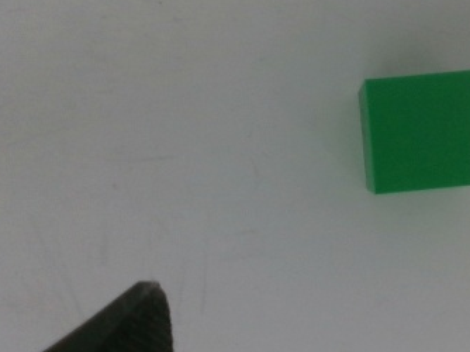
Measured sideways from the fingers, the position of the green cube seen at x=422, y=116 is 1.2 in to the right.
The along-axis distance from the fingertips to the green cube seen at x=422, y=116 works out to 6.2 in.
